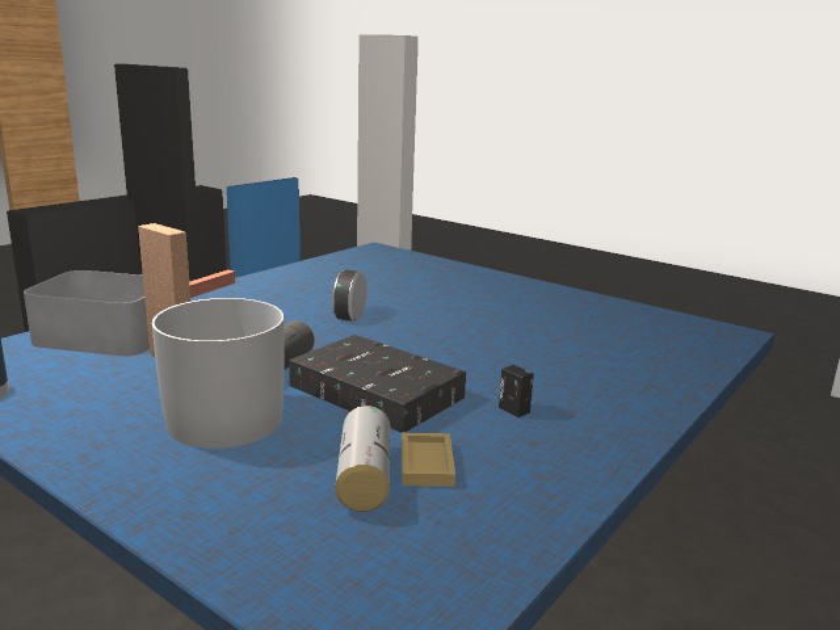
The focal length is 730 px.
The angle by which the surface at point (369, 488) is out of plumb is 0°.
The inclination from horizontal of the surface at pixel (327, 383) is 89°.
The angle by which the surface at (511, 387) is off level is 90°.
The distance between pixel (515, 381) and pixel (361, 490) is 28 cm.
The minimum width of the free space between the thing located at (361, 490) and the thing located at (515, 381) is 18 cm.
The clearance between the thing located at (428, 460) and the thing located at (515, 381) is 12 cm.
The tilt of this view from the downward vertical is 71°.
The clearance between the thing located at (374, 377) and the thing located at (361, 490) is 4 cm.
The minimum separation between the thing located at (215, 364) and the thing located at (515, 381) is 27 cm.
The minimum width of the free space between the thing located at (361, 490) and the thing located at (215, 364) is 9 cm.
